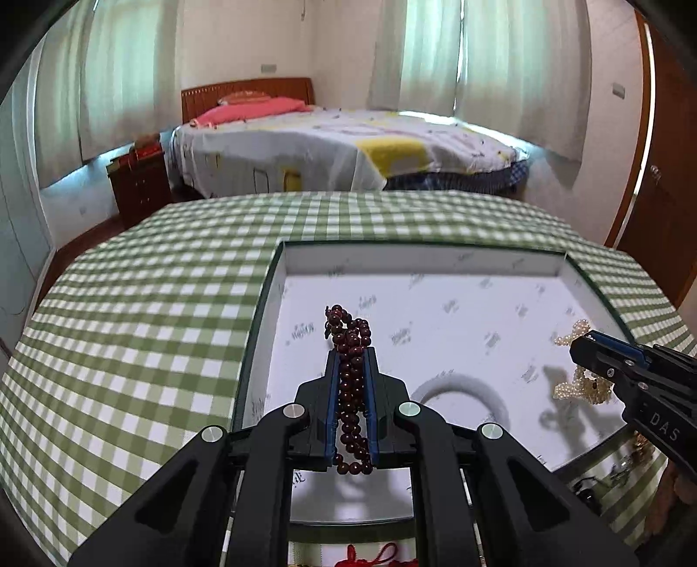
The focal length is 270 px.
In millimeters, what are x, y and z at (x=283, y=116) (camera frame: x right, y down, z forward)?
(-461, -1178, 1476)

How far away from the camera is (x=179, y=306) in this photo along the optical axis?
20.8 centimetres

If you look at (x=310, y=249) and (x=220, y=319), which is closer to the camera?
(x=220, y=319)

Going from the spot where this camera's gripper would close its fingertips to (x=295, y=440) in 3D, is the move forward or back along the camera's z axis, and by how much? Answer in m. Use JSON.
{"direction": "back", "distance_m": 0.065}

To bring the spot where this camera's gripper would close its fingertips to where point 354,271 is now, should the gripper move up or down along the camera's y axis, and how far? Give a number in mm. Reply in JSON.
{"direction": "up", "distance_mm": 54}

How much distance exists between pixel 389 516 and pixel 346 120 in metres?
1.161

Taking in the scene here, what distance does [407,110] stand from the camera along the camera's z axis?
158.4 cm

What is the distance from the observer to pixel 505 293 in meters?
0.235

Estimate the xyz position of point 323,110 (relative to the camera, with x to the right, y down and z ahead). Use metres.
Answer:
(-0.248, -1.582, 1.938)

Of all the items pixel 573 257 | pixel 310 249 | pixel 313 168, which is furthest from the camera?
pixel 313 168

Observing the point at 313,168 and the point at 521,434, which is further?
the point at 313,168

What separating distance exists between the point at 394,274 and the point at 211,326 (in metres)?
0.169

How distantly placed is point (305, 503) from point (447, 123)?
1991 millimetres

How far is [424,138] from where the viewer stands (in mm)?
652

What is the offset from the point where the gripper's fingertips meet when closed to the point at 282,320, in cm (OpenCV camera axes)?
(-5.3, -1.3, 7.0)

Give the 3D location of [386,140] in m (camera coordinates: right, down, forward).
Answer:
(0.078, -0.342, 0.531)

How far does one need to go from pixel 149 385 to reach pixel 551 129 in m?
1.852

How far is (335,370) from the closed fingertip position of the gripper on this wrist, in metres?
0.030

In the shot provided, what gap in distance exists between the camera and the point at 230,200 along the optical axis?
1.519 ft

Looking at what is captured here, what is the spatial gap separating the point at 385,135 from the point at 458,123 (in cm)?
129.3

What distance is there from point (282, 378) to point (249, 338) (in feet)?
0.120

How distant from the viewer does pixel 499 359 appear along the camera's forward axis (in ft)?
0.581

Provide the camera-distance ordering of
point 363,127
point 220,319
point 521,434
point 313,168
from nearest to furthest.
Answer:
point 521,434
point 220,319
point 313,168
point 363,127

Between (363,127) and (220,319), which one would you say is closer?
(220,319)

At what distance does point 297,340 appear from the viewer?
0.612 ft

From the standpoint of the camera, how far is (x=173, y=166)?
1584 millimetres

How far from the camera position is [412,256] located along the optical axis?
242mm
